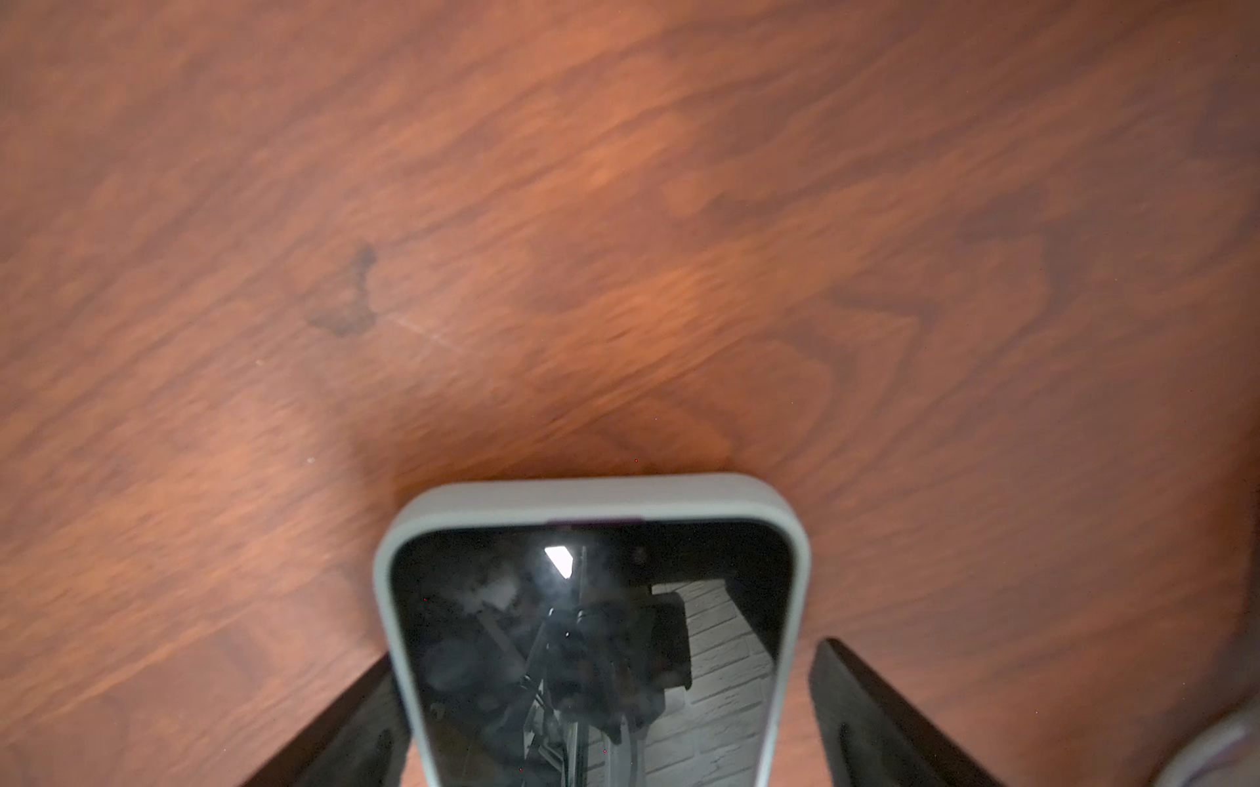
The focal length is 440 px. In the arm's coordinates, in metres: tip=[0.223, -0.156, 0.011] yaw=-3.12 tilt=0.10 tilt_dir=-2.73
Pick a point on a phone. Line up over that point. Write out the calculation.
Phone: at (594, 646)
Going straight down, the gripper lands at: (622, 654)
Error right in the picture ≈ -0.006 m
Error up in the picture ≈ 0.013 m
Picture right, in the arm's axes = (cos(yaw), sin(yaw)) = (cos(-3.12), sin(-3.12)) = (-1.000, -0.022)
Picture up, in the arm's axes = (-sin(yaw), cos(yaw)) = (0.022, -1.000)
Move = error right × picture right + error up × picture up = -0.006 × (-1.000, -0.022) + 0.013 × (0.022, -1.000) = (0.006, -0.013) m
Target = tip + move = (0.223, -0.156) + (0.006, -0.013) = (0.229, -0.169) m
Length of the move = √(0.006² + (-0.013)²) = 0.014 m
Lined up already (within 0.02 m)? 0.014 < 0.02, so yes
